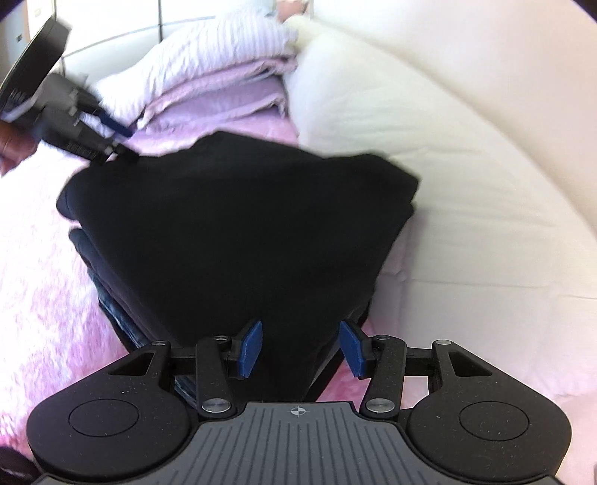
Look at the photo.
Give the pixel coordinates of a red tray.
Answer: Not visible
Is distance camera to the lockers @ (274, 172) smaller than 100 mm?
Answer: No lockers visible
